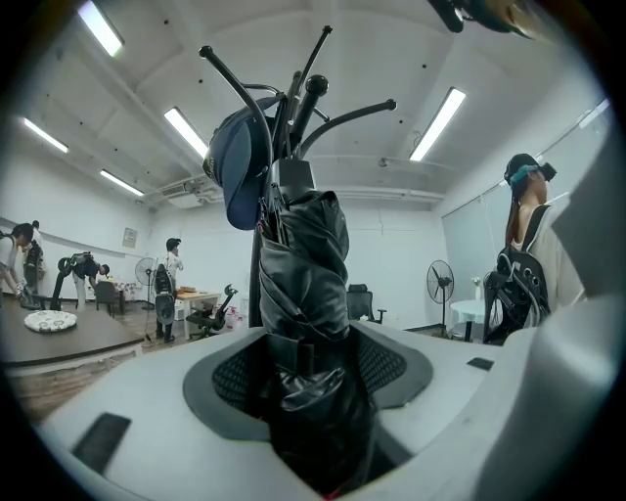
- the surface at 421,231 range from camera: 285 cm
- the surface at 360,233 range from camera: 299 cm
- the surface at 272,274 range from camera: 8 cm
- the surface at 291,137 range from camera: 18 cm
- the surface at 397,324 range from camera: 255 cm
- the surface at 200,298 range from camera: 229 cm
